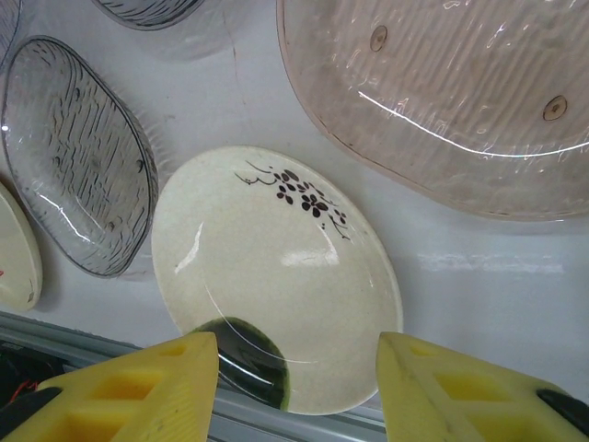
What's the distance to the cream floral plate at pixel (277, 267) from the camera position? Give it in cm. 19.9 cm
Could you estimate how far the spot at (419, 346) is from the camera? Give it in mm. 81 mm
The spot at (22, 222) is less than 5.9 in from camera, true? no
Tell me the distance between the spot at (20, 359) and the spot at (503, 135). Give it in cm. 52.7 cm
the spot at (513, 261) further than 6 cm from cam yes
